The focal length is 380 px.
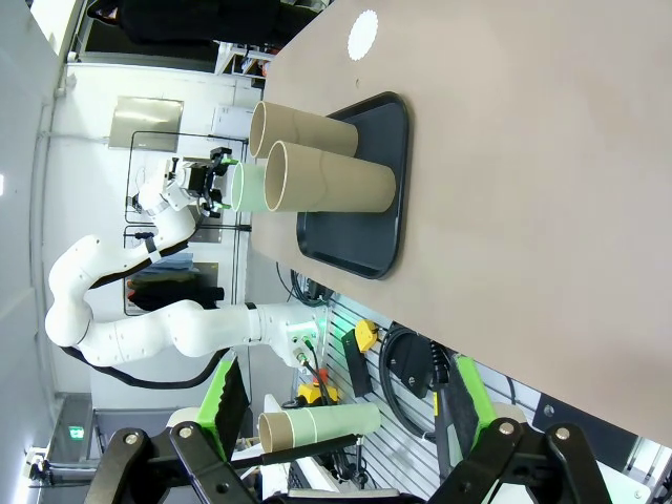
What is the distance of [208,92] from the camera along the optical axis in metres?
3.840

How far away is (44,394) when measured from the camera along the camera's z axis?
3147 mm

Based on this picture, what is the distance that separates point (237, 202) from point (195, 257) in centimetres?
371.9

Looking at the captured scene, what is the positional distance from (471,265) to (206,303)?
13.483 feet

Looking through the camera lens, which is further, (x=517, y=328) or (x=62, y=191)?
(x=62, y=191)

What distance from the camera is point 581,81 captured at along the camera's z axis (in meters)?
0.253

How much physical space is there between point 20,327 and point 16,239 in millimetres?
832

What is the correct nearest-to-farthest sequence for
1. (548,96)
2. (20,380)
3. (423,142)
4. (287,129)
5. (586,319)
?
(586,319)
(548,96)
(423,142)
(287,129)
(20,380)

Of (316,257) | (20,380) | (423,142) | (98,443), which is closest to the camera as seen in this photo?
(423,142)

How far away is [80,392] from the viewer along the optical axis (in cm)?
364.9

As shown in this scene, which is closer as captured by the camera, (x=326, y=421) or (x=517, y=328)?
(x=517, y=328)

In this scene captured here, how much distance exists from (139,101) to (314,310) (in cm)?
377.6

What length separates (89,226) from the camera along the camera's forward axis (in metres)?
3.503

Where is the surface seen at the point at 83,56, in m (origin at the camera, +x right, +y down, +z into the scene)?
(-2.790, -2.277, 3.062)

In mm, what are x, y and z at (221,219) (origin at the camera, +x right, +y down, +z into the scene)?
(-1293, -478, 4098)

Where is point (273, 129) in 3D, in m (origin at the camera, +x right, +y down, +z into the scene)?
(-0.088, -0.186, 0.504)

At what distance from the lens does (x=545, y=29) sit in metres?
0.276

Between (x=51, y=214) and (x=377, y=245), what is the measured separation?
4.195 m

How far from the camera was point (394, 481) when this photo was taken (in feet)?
2.329

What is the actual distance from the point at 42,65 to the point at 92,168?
1.303m

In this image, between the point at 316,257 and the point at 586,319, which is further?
the point at 316,257

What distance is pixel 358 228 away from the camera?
0.580m

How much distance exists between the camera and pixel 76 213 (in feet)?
11.173
